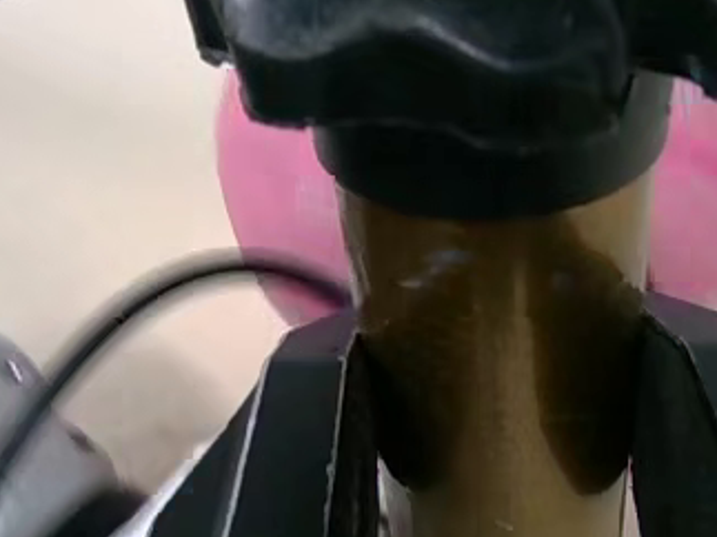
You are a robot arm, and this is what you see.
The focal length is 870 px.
In terms of distance to the camera, between the surface at (644, 369) and the surface at (1, 471) the larger belongs to the surface at (1, 471).
The 3D distance between the surface at (489, 191) and the surface at (622, 384) comes to 0.03 m.
For the surface at (622, 384) versus the surface at (709, 296), the deeper object is the surface at (709, 296).
The direct distance between the surface at (644, 369) and the surface at (325, 507) works out to 0.04 m.
The estimated depth of the surface at (496, 500) from the camera is 0.09 m.
Relative to the camera, the surface at (325, 507) sits at a depth of 0.06 m.
The camera sees the surface at (489, 191) at a depth of 0.07 m.
